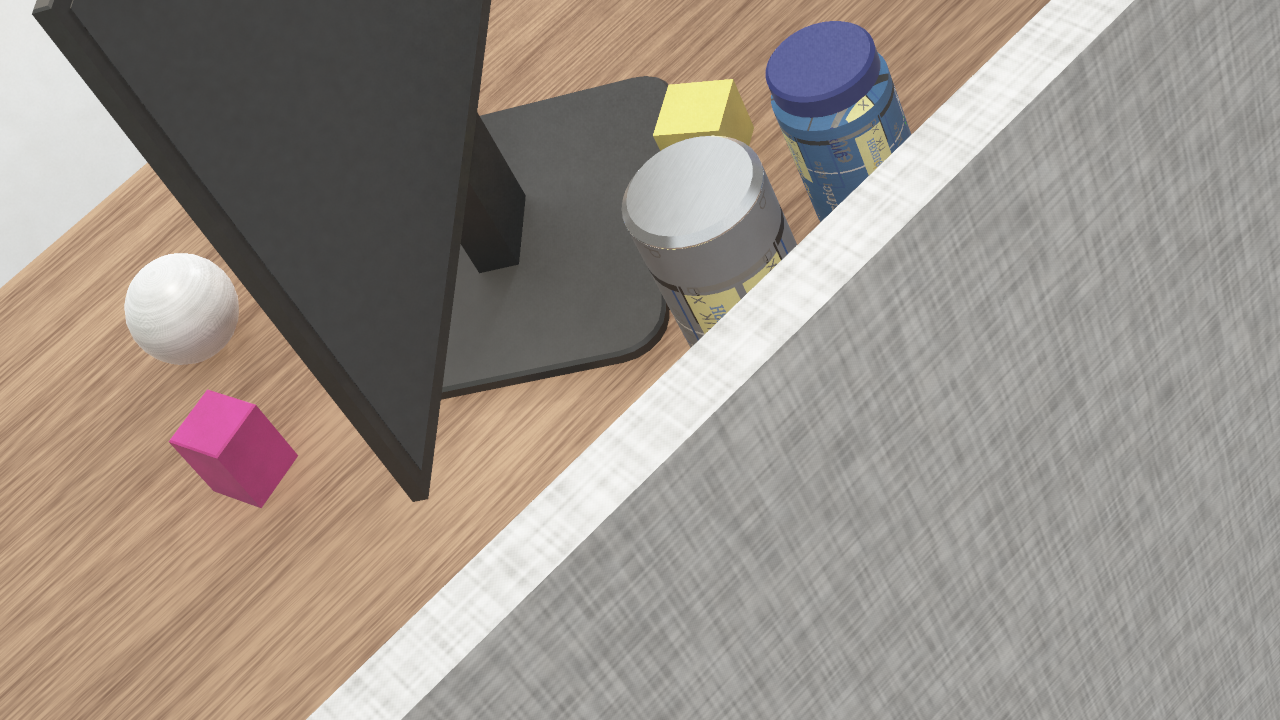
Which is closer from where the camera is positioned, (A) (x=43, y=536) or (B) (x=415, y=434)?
(B) (x=415, y=434)

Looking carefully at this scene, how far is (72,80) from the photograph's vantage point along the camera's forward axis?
4.820 ft

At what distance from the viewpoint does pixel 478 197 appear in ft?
3.47

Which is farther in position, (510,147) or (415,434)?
(510,147)

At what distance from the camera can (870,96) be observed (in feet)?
3.15

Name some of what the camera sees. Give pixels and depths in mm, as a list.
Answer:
- can (705, 227): 921 mm
- ball (181, 309): 1111 mm

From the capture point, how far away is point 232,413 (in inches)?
41.13

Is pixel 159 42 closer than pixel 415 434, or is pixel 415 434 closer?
pixel 159 42

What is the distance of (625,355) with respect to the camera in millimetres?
1031

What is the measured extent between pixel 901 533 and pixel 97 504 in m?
0.70

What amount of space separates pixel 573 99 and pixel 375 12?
0.25 m

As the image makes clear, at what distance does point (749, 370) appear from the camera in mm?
464

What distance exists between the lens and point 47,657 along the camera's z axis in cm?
105.3

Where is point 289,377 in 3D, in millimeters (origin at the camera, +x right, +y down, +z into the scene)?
(-206, 10, 1124)

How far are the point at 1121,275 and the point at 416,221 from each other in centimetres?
46.4

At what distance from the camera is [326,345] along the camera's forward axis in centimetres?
81.9

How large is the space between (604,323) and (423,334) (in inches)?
5.96

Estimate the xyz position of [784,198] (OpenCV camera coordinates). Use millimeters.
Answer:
(81, -91, 1072)
